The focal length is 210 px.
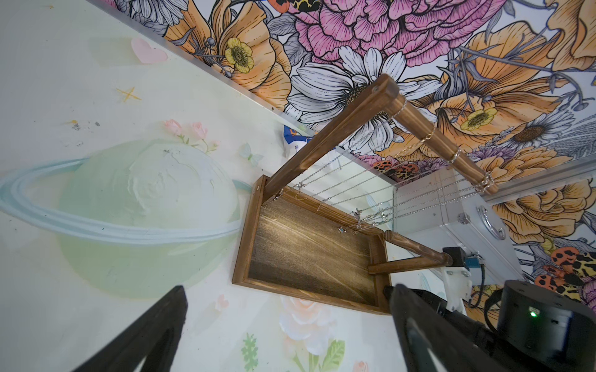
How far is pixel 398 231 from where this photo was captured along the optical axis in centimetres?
52.9

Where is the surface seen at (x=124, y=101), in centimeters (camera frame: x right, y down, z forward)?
(-23.6, -10.4, 29.5)

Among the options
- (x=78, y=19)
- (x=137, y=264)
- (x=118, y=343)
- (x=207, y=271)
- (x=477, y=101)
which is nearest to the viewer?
(x=118, y=343)

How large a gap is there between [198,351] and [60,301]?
0.14 m

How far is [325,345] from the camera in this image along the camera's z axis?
0.32 metres

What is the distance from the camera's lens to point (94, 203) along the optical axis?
9.19 inches

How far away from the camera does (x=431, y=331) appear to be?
0.07m

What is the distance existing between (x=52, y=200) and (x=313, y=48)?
41.7 cm

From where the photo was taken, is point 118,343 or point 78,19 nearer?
point 118,343

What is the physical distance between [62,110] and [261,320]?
1.143 feet

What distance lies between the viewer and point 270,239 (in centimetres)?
33.4

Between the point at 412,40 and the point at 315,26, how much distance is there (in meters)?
0.17

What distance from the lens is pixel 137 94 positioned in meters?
0.31

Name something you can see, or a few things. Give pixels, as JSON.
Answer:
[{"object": "necklaces", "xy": [371, 216]}]

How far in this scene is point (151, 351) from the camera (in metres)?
0.07

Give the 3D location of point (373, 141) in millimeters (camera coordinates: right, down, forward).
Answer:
(220, -98, 560)

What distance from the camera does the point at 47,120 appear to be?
23.8cm
